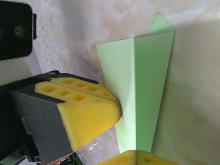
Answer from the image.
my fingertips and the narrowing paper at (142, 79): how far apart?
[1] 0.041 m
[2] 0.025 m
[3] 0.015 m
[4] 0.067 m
1

